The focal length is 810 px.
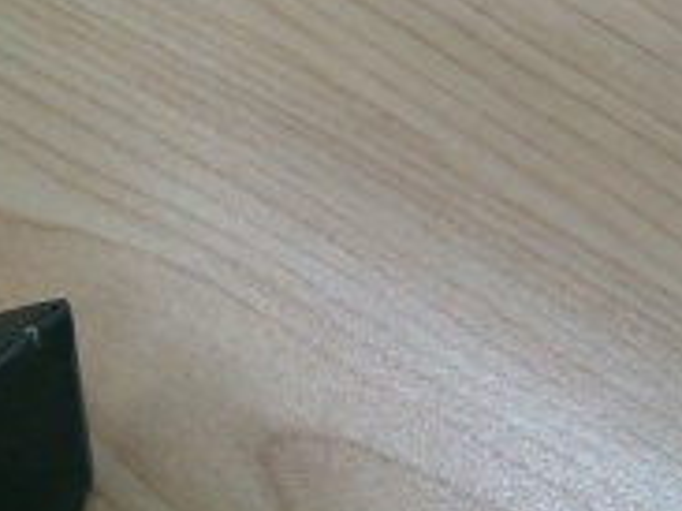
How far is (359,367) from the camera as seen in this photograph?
0.10 m

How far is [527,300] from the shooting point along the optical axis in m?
0.10

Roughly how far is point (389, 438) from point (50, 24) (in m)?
0.09

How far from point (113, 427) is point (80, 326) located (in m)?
0.01

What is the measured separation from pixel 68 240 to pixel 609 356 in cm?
7.4

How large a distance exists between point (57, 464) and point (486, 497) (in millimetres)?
47

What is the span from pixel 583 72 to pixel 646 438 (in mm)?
56

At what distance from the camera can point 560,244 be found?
0.11 meters

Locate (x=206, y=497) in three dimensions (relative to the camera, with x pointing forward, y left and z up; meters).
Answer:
(0.096, 0.015, -0.028)

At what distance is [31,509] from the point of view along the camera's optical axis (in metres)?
0.07

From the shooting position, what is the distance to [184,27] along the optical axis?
0.13 meters

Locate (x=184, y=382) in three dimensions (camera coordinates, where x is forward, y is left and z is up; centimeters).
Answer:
(10.3, 1.9, -1.6)

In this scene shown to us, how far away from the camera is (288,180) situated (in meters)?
0.12

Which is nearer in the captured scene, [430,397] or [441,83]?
[430,397]

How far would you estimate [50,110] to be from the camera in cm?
12.5

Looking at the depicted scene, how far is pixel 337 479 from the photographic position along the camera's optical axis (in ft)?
0.31

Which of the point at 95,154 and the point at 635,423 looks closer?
the point at 635,423

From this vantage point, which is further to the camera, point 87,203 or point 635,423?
point 87,203

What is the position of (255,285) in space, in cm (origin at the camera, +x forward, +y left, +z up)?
(10.9, 1.1, -0.4)

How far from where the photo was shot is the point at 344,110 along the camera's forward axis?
121mm

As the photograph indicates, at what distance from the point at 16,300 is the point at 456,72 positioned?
0.07m
